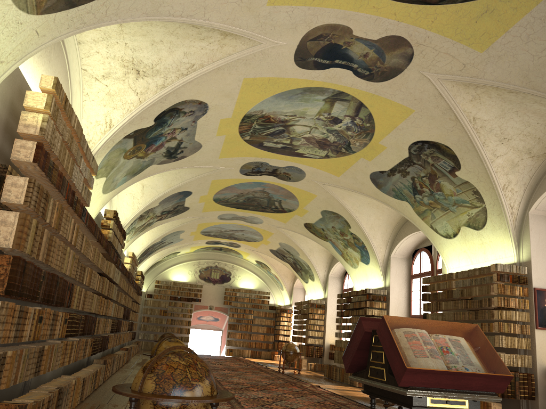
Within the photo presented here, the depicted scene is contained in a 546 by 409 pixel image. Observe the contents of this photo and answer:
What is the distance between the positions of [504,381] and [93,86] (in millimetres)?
8905

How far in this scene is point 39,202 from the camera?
20.9ft

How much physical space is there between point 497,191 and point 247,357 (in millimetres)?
25885

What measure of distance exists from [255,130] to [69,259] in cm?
688

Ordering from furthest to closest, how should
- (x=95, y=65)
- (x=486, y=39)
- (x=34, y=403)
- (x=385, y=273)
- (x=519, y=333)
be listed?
(x=385, y=273), (x=519, y=333), (x=95, y=65), (x=486, y=39), (x=34, y=403)

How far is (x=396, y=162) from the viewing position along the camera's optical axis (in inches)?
550

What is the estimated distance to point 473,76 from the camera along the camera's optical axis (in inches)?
382

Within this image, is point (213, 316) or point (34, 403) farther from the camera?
point (213, 316)

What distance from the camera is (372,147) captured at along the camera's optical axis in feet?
45.4

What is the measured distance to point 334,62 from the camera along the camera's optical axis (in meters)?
10.3

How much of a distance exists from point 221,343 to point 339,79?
29933 mm

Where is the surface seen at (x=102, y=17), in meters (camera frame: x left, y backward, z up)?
(2.43, -6.73, 2.79)

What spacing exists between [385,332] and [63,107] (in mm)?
5425

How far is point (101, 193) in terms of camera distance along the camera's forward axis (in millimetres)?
12514

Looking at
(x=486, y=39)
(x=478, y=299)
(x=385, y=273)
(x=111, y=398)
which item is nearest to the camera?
(x=486, y=39)

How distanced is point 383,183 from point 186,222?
1234cm

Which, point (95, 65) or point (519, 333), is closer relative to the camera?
point (95, 65)

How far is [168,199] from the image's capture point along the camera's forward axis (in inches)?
735

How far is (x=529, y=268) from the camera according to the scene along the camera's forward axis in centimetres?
1189

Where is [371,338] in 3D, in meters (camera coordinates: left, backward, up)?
(-1.25, -5.98, -1.58)

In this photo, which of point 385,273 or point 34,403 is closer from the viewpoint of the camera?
point 34,403

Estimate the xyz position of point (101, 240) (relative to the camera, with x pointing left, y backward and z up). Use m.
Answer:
(4.35, -12.00, -0.67)

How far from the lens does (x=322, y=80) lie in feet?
36.1
